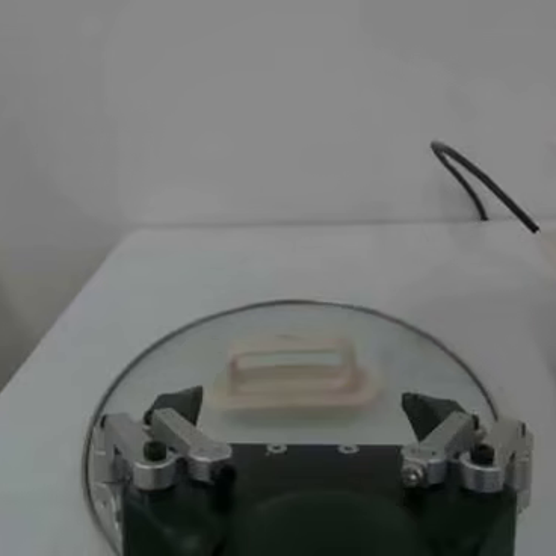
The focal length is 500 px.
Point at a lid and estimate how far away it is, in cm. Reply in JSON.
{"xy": [428, 375], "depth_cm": 37.1}
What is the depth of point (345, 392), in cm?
31.2
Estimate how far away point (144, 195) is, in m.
0.613
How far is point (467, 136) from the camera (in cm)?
55.9
